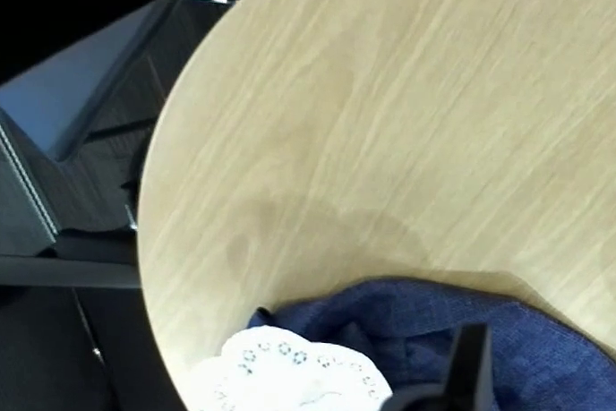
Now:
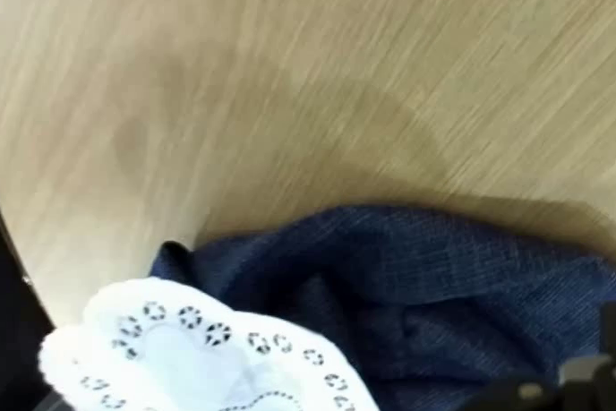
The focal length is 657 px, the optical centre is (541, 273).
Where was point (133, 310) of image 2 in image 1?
[252, 345]
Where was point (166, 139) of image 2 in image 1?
[259, 246]
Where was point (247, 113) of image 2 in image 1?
[310, 230]
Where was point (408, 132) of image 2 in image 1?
[405, 237]
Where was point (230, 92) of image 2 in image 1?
[300, 219]
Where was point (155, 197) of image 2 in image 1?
[248, 281]
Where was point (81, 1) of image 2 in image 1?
[220, 175]
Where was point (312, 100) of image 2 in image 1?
[349, 222]
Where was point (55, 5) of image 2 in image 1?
[204, 177]
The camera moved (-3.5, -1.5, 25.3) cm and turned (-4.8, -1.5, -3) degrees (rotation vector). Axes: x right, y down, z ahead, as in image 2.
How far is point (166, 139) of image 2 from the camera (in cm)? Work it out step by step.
Same point in image 1: (259, 246)
Lens distortion: small
Corrected for the turn = (259, 246) rotated by (4.8, 1.5, 3) degrees = (280, 177)
Shift in x = 280 - 166 = 114 px
Pixels from centre = 280 - 541 = -261 px
Depth = (focal length · move right - pixels from centre · move ahead) / shift = (657 · (-3.5) - (-261) · 25.3) / 114 = (-2299.5 - (-6603.3)) / 114 = 4303.8 / 114 = 37.8 cm
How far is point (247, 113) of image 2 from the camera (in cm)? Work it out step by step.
Same point in image 1: (310, 230)
Lens distortion: small
Corrected for the turn = (310, 230) rotated by (4.8, 1.5, 3) degrees = (331, 163)
Shift in x = 331 - 247 = 84 px
Pixels from centre = 331 - 541 = -210 px
Depth = (focal length · move right - pixels from centre · move ahead) / shift = (657 · (-3.5) - (-210) · 25.3) / 84 = (-2299.5 - (-5313)) / 84 = 3013.5 / 84 = 35.9 cm
